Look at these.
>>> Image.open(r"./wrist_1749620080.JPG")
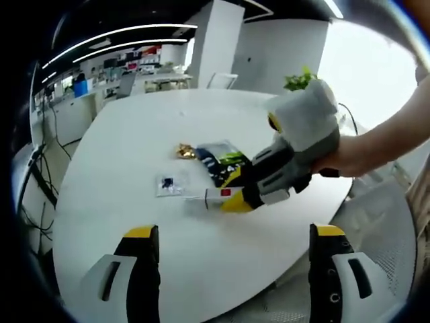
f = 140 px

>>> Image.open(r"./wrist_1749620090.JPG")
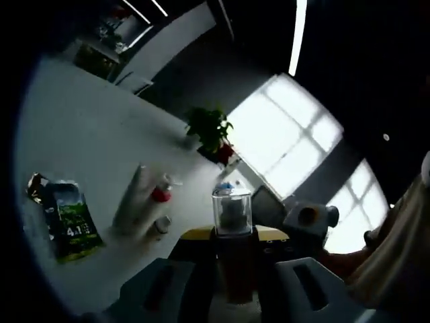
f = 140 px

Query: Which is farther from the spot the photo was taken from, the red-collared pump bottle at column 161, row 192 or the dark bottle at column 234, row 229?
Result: The red-collared pump bottle is further away.
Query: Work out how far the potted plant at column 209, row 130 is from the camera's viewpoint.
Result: It's roughly 940 millimeters from the lens.
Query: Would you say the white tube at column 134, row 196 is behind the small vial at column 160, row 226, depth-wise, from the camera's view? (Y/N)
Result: N.
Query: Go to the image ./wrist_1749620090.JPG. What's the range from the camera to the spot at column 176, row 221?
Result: Its depth is about 376 millimeters.
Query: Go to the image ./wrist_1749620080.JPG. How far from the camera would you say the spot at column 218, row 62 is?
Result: 2233 millimeters, roughly.
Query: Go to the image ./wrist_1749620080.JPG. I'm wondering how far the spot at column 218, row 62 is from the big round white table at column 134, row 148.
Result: That's roughly 2730 millimeters.
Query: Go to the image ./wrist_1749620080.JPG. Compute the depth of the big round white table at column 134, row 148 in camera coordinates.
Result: Somewhere near 317 millimeters.
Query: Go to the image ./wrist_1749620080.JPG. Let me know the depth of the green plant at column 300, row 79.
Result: It's 839 millimeters away.
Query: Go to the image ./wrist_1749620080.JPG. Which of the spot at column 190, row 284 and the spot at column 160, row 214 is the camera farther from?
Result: The spot at column 160, row 214, I'd say.
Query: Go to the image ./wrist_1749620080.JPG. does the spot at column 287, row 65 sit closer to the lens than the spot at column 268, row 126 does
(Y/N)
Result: N.
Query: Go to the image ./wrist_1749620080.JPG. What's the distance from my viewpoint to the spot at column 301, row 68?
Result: Roughly 1846 millimeters.
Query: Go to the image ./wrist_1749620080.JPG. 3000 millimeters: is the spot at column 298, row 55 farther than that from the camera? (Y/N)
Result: N.
